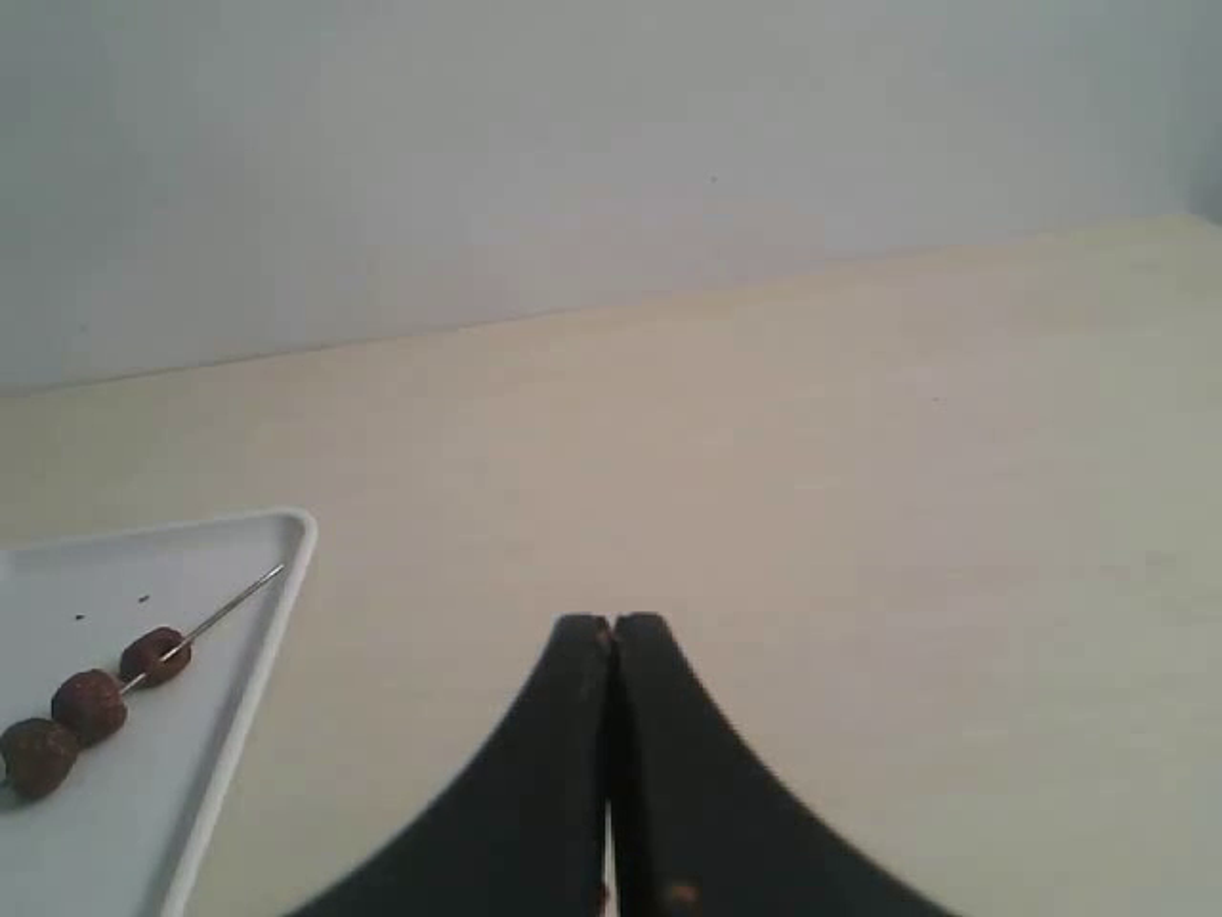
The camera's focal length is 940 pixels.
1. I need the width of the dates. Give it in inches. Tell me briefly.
About 1.1in, judging by the image.
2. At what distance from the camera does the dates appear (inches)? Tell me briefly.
Somewhere near 15.0in.
